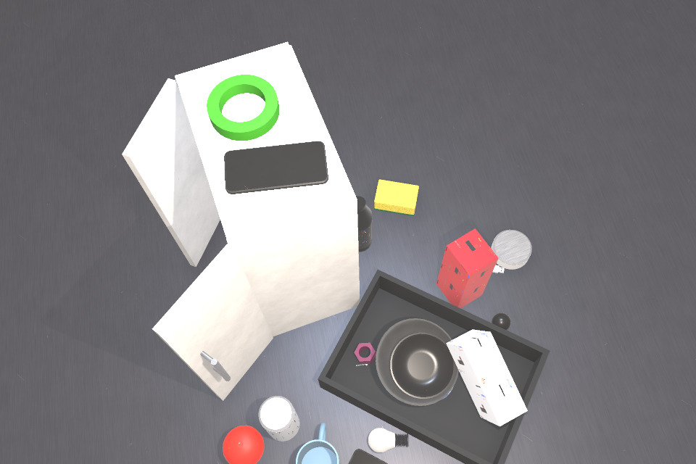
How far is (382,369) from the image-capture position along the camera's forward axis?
1284 millimetres

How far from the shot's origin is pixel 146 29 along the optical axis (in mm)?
1785

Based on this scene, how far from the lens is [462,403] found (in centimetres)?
132.6

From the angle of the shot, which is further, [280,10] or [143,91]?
[280,10]

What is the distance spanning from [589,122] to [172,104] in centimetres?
101.8

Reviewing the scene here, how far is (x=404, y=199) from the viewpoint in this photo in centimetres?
149.1

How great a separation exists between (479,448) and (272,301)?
1.641 feet

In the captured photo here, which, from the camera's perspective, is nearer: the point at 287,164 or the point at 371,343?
the point at 287,164

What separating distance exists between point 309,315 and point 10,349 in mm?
646

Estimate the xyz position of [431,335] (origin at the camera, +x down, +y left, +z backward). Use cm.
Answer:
(20.4, -16.5, -129.7)

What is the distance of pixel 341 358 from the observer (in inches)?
53.86

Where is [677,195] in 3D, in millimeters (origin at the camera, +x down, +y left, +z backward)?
(-85, -764, -1522)

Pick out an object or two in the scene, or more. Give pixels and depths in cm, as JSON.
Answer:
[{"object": "box", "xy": [466, 269], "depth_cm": 123.7}, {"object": "can", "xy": [512, 249], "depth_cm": 143.6}]

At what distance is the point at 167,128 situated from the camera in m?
1.15

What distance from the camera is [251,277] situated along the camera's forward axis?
110.2 cm

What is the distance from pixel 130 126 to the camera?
64.83 inches

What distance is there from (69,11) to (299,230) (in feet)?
4.03

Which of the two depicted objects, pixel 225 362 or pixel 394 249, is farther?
pixel 394 249
